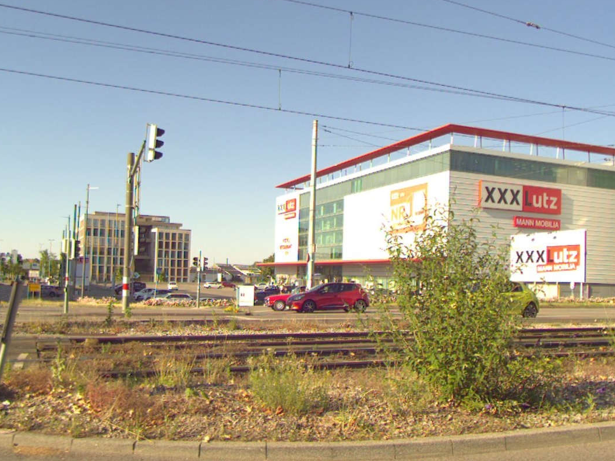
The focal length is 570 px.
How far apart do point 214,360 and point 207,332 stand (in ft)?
17.0

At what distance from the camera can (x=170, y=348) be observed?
35.5 ft

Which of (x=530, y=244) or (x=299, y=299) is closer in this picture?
(x=299, y=299)

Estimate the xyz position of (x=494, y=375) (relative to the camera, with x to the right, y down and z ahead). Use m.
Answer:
(1.85, 1.39, 5.85)

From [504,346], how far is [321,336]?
7576 mm

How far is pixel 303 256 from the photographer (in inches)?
1507

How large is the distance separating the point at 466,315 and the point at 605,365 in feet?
17.9

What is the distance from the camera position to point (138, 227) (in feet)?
74.1

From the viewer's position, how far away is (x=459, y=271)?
5.71 m

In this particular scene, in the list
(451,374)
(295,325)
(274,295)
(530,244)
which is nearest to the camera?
(451,374)

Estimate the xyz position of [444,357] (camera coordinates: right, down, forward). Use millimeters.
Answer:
(1300, 1178, 5607)

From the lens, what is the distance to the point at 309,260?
3829 cm

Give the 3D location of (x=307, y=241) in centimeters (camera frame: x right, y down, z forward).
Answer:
(-8, 75, 3831)

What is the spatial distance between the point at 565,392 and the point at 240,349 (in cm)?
554

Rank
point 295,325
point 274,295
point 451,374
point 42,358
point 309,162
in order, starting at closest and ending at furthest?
point 451,374 < point 42,358 < point 295,325 < point 274,295 < point 309,162

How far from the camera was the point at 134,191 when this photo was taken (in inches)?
883

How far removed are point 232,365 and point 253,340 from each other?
3.41 meters

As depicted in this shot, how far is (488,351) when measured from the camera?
17.3 ft

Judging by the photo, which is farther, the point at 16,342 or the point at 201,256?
the point at 201,256

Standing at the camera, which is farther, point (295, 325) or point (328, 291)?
point (328, 291)

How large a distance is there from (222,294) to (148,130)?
23436 mm

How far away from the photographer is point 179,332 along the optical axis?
13.0 metres

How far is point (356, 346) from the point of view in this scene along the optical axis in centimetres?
1156
